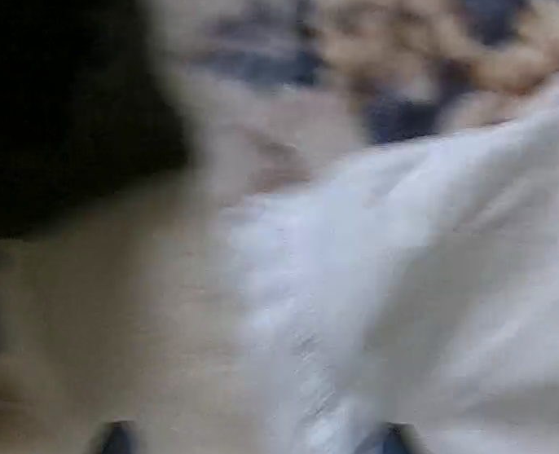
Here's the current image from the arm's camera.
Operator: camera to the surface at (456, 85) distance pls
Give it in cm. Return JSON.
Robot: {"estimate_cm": 15.0}
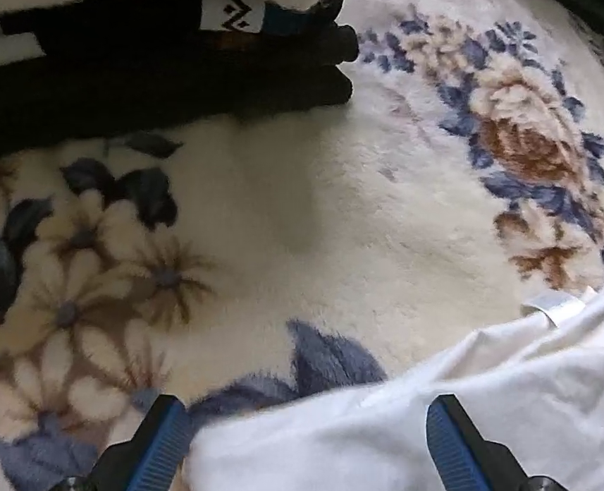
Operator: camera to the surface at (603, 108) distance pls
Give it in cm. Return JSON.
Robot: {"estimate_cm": 28.5}
